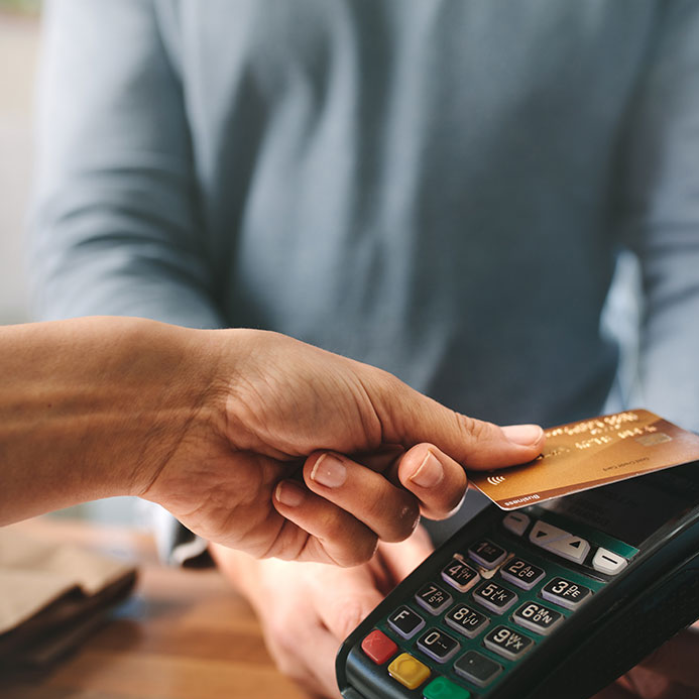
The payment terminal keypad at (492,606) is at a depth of 33.7 centimeters.
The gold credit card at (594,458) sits 35.3 centimeters from the camera.
